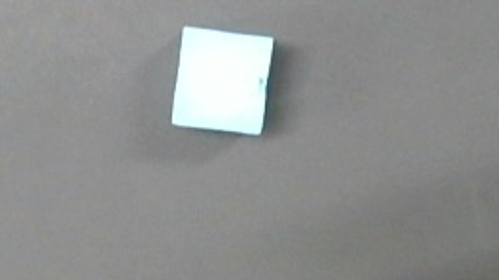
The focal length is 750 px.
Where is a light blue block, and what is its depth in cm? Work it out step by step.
Location: (225, 66)
Edge pixels: (216, 130), (228, 33)
Span in the image = √((228 − 216)² + (130 − 33)²) = 98 px
Real span ≈ 6.2 cm
Distance from the camera = focal length × real span ÷ span in the image = 750 × 6.2 ÷ 98 = 47.4 cm
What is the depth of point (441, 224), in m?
0.566
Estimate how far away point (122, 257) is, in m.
0.567
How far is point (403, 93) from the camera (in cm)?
54.1
